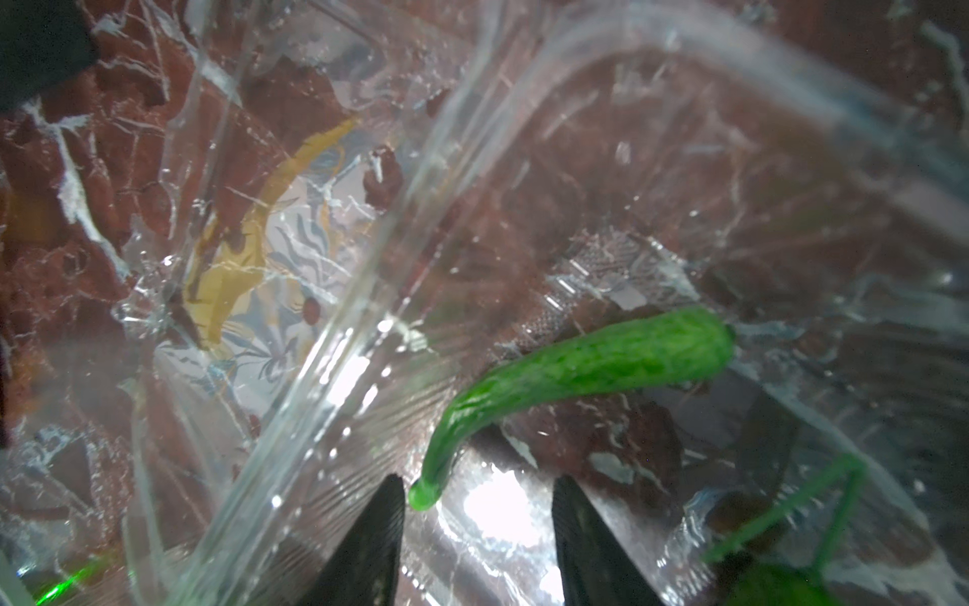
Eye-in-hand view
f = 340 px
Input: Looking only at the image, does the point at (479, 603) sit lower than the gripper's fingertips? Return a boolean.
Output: true
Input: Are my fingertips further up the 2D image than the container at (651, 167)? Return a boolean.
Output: false
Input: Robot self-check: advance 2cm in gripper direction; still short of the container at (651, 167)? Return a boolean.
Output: true
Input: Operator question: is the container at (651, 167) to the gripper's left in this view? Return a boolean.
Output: false
